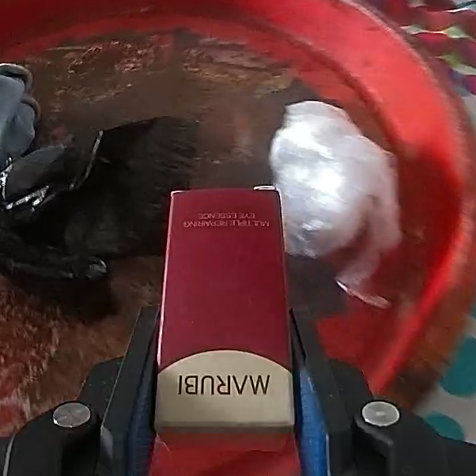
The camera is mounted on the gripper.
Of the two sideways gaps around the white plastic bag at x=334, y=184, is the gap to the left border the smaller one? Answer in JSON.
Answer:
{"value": "no"}
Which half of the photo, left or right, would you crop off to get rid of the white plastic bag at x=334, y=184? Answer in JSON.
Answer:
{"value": "right"}
